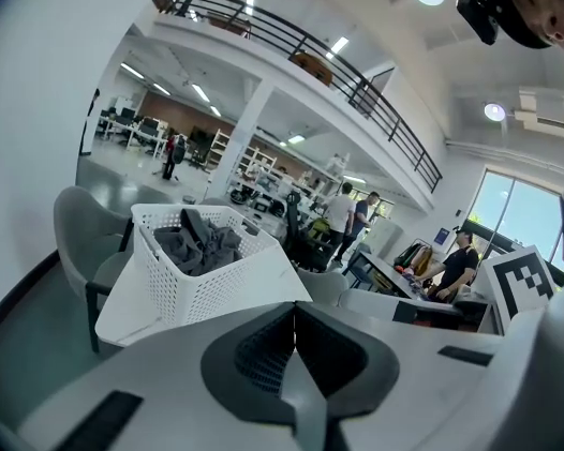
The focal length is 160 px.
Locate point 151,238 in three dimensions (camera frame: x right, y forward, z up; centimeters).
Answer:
(-23.2, 25.0, -2.4)

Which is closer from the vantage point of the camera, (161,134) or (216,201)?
(216,201)

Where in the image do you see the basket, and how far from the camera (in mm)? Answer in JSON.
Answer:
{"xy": [183, 277], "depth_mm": 227}

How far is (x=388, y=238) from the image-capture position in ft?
14.130

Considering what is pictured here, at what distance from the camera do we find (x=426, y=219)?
12.393ft

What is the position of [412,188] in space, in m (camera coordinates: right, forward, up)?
(3.280, 3.309, 0.940)

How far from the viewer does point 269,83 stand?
2047 millimetres

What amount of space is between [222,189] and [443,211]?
5.637 meters

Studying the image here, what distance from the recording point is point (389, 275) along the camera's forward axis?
1812 mm

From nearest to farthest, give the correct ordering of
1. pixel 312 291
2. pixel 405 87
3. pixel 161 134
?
1. pixel 312 291
2. pixel 405 87
3. pixel 161 134

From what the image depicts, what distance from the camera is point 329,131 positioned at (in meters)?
2.883

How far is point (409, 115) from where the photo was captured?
9.417ft

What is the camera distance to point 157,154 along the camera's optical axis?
455.4 cm

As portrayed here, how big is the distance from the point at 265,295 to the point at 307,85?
2951 mm

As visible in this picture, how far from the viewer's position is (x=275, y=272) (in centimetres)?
78.0

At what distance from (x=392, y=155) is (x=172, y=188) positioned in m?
4.877

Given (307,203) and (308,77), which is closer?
(308,77)

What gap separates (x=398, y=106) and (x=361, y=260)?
3766mm
